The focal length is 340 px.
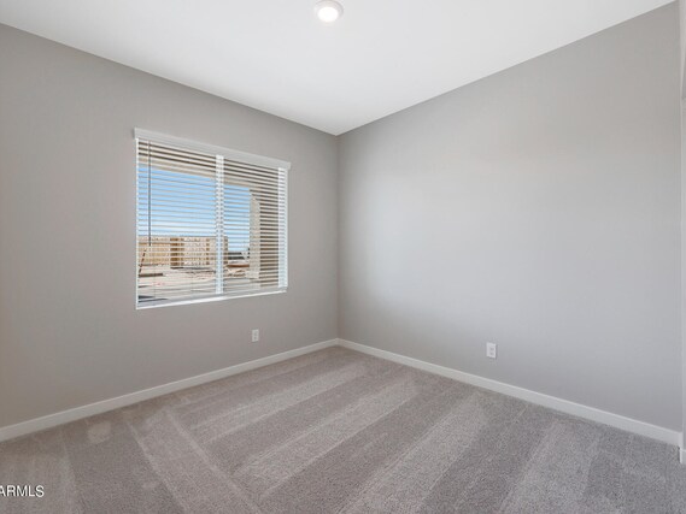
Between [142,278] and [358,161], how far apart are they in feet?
8.32

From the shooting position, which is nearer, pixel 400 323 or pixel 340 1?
pixel 340 1

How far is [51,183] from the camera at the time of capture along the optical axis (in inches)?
90.4

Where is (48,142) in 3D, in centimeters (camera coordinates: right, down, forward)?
(-199, -78, 229)

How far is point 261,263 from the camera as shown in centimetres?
356

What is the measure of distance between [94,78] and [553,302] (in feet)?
12.4

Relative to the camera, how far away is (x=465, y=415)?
2.44 m

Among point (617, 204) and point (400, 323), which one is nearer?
point (617, 204)

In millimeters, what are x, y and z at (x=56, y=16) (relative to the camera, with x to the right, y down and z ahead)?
(-1763, -1483, 2077)

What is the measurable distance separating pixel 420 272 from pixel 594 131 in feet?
5.79

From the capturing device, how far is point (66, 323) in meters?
2.37

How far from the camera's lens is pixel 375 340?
382 cm

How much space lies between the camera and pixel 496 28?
7.26ft

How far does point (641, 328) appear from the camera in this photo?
2156 mm

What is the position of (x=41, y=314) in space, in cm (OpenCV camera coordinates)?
(-203, 39, 228)

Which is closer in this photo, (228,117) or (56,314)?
(56,314)

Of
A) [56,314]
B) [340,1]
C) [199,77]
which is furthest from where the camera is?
[199,77]

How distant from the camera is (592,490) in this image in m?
1.69

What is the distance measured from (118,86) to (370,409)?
3.12 metres

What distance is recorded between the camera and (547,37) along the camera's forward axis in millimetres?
2328

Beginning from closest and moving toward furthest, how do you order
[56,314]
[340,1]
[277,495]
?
[277,495], [340,1], [56,314]

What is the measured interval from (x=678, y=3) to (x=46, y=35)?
3.99 meters

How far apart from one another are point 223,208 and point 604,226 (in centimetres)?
309
